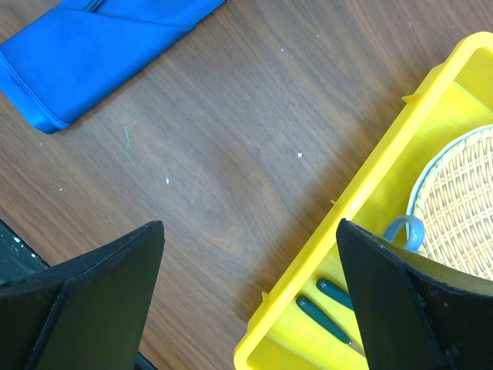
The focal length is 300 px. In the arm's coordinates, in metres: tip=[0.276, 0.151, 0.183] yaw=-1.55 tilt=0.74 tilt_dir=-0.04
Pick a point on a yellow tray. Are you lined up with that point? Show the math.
Yellow tray: at (451, 103)
Where the gripper would land if lowered vertically: (242, 184)
Error right in the image ≈ 0.217 m
Error up in the image ≈ 0.083 m
Image right, in the arm's axes = (cos(yaw), sin(yaw)) = (cos(-1.55), sin(-1.55)) = (0.021, -1.000)
Image up, in the arm's axes = (-sin(yaw), cos(yaw)) = (1.000, 0.021)
Move = error right × image right + error up × image up = 0.217 × (0.021, -1.000) + 0.083 × (1.000, 0.021) = (0.088, -0.215) m
Target = tip + move = (0.276, 0.151) + (0.088, -0.215) = (0.364, -0.064) m
Distance to move = √(0.088² + (-0.215)²) = 0.232 m
Lined up (within 0.02 m)? 0.232 ≥ 0.02, so no
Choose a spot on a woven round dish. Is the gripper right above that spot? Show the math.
Woven round dish: at (452, 192)
Where the gripper would land if lowered vertically: (242, 184)
Error right in the image ≈ 0.203 m
Error up in the image ≈ -0.005 m
Image right, in the arm's axes = (cos(yaw), sin(yaw)) = (cos(-1.55), sin(-1.55)) = (0.021, -1.000)
Image up, in the arm's axes = (-sin(yaw), cos(yaw)) = (1.000, 0.021)
Move = error right × image right + error up × image up = 0.203 × (0.021, -1.000) + (-0.005) × (1.000, 0.021) = (-0.001, -0.203) m
Target = tip + move = (0.276, 0.151) + (-0.001, -0.203) = (0.275, -0.052) m
Distance to move = √((-0.001)² + (-0.203)²) = 0.203 m
Lined up (within 0.02 m)? 0.203 ≥ 0.02, so no
